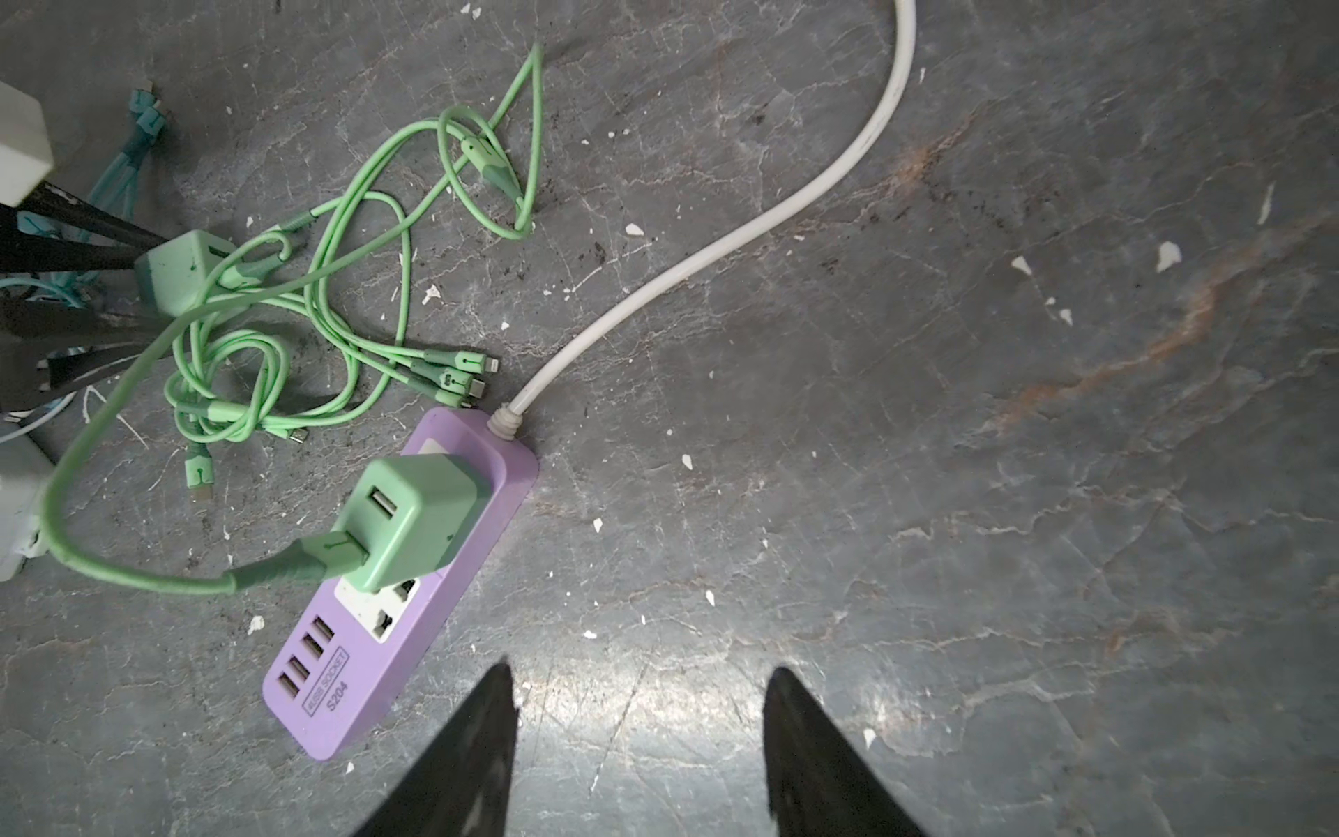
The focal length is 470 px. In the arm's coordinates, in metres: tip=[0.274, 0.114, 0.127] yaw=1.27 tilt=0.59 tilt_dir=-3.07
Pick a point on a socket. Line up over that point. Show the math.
Socket: pixel (341, 669)
Spot straight below the gripper: (698, 561)
Error right in the image ≈ -0.158 m
Error up in the image ≈ -0.046 m
Image right, in the arm's axes = (cos(yaw), sin(yaw)) = (cos(1.27), sin(1.27)) = (0.296, 0.955)
Image up, in the arm's axes = (-sin(yaw), cos(yaw)) = (-0.955, 0.296)
Move = error right × image right + error up × image up = -0.158 × (0.296, 0.955) + (-0.046) × (-0.955, 0.296) = (-0.003, -0.165) m
Target = tip + move = (0.274, 0.114) + (-0.003, -0.165) = (0.271, -0.051) m
Distance to move = √((-0.003)² + (-0.165)²) = 0.165 m
Lined up before the move (within 0.02 m)? 0.165 ≥ 0.02, so no
